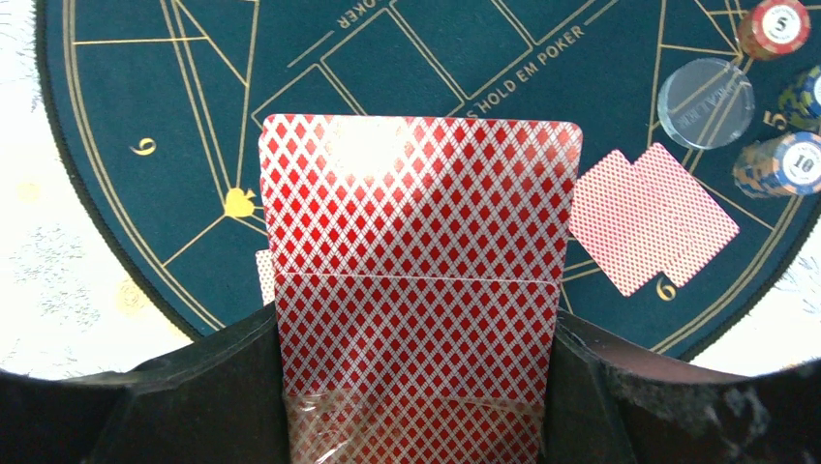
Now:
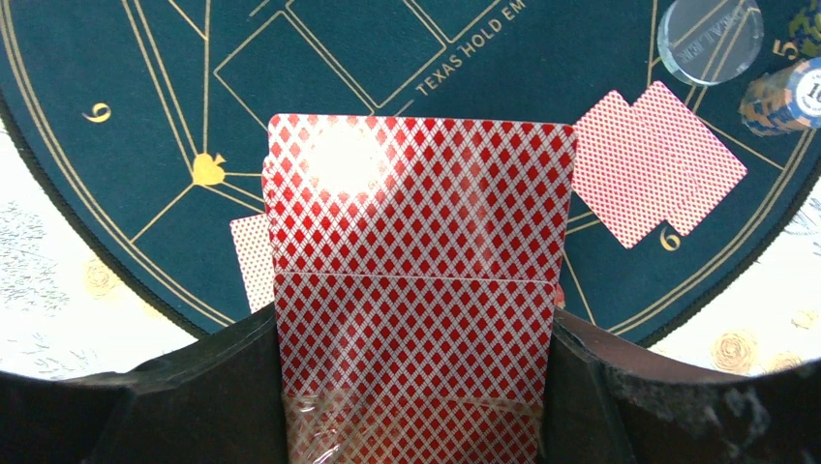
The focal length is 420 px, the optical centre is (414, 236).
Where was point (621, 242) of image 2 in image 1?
[619, 289]
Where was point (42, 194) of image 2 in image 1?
[85, 217]
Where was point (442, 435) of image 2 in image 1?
moved
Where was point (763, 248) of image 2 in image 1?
[754, 302]
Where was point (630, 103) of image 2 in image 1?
[631, 162]
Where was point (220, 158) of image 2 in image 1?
[251, 192]
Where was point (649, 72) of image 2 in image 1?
[649, 134]
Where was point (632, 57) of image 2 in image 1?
[634, 120]
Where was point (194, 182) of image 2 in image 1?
[225, 213]
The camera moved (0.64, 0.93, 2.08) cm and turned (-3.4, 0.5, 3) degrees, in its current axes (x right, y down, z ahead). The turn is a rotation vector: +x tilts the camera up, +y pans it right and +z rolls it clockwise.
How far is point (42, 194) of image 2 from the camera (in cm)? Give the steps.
Match in image 1: (85, 217)
Lens distortion: small
Without the rotation = (85, 217) rotated by (3.4, -0.5, -3) degrees = (77, 209)
Disparity in x = 77 - 42 = 35 px
Pixels from centre = 77 - 414 = -337 px
Depth = (focal length · move right - pixels from centre · move ahead) / disparity = (420 · 0.64 - (-337) · 2.08) / 35 = (268.8 - (-700.96)) / 35 = 969.76 / 35 = 27.7 cm
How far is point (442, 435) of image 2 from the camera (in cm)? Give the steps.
Match in image 1: it moved, so can't triangulate
Depth ≈ 10.0 cm
